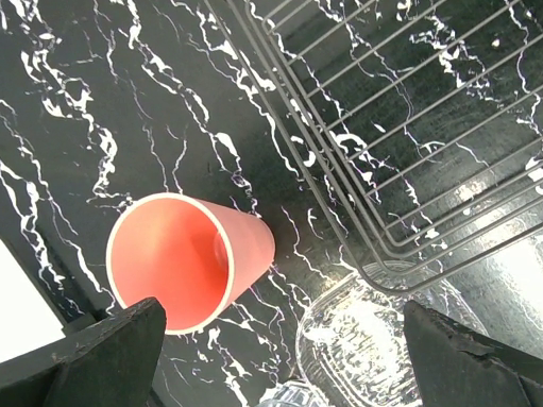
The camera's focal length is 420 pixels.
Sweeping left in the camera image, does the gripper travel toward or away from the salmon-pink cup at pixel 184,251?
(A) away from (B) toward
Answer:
(B) toward
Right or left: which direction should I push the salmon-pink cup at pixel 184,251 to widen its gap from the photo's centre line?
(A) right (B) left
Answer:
(B) left
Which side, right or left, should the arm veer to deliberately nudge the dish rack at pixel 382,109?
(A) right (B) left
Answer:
(A) right
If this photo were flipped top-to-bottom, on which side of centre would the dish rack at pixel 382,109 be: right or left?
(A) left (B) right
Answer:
(B) right
